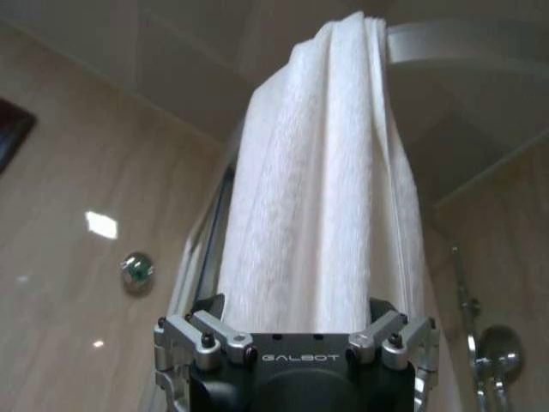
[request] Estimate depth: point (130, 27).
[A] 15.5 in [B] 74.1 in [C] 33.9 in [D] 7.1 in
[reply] [C]
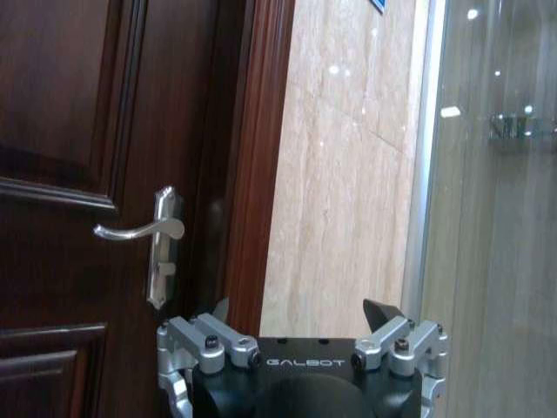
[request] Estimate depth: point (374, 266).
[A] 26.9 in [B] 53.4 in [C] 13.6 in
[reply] [A]
